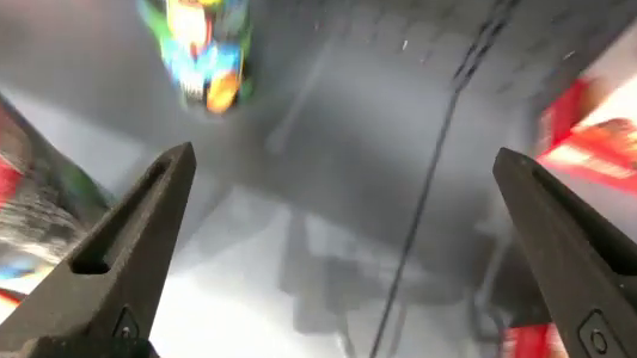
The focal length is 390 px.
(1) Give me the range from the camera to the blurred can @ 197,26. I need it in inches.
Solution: I'd estimate 9.8 inches.
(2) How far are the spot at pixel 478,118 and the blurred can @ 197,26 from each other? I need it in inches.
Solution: ~10.0 inches
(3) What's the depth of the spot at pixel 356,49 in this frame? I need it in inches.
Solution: Its depth is about 14.9 inches.
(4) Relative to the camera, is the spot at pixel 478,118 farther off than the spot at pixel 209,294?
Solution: Yep
